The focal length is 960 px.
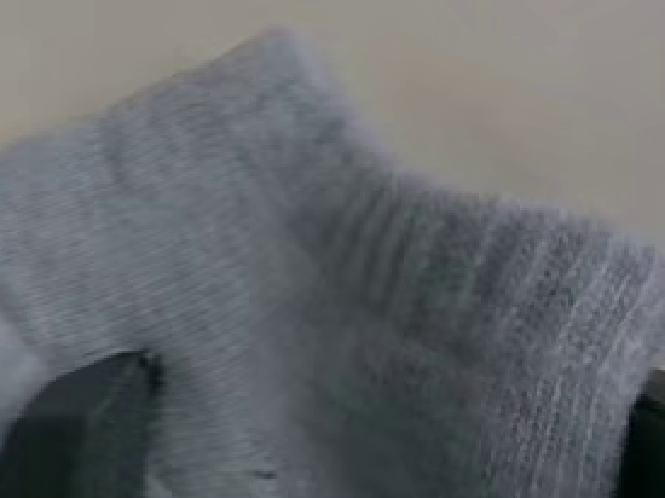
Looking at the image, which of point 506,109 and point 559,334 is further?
point 506,109

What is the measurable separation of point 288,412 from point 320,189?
23mm

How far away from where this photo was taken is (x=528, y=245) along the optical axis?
8.2cm

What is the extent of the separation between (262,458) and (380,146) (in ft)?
0.109

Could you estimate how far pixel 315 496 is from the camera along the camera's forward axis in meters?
0.093

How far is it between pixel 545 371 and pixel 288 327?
0.029 meters

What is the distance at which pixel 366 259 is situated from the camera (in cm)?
9.4

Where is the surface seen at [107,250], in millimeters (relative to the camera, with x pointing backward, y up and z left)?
(-99, 0, 24)

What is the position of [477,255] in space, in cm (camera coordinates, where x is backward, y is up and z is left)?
(-8.4, -0.1, -1.2)

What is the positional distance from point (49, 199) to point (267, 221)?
23 millimetres

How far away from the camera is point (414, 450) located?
3.35 inches

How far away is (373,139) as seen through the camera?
9.8cm

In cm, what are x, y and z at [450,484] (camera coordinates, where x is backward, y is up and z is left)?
(-8.2, -2.0, -1.0)

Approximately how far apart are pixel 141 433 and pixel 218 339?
1.6 cm

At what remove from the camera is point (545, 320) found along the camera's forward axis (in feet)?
0.265

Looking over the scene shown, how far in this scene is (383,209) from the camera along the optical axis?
93 millimetres

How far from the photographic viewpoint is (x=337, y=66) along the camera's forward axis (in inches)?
4.70

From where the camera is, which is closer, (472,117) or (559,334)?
(559,334)

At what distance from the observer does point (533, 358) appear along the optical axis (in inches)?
3.20

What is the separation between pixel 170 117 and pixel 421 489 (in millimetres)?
49
